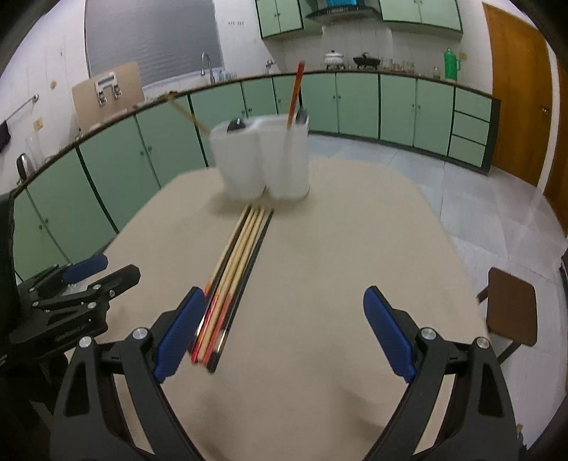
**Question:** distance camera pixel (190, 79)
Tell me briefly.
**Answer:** It's 1.59 metres away.

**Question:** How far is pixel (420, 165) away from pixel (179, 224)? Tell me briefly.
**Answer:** Estimated: 1.87 metres.

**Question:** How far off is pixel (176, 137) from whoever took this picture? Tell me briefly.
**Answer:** 1.31 metres or so.

